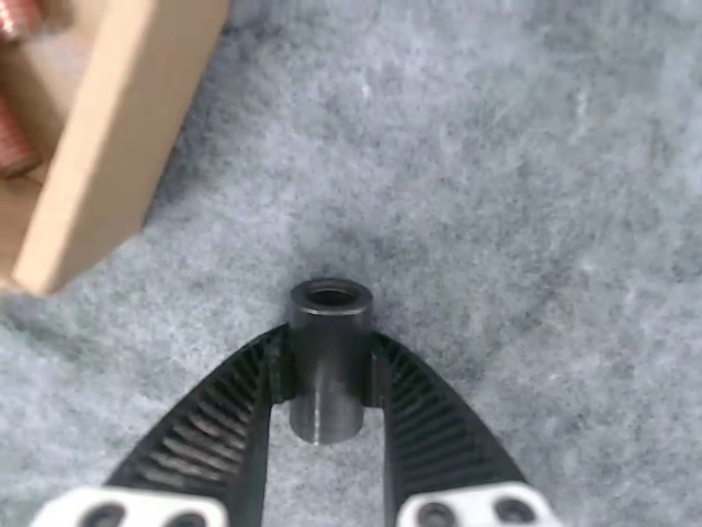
Is the surface at (293, 384) or is the surface at (407, 433) the farther one from the camera?
Answer: the surface at (293, 384)
How far back from the lens is the surface at (456, 347)? (Unit: inches)
Answer: about 4.8 inches
Where along the depth axis is the surface at (260, 262), counting from the camera? (Unit: inches)
Answer: about 4.6 inches
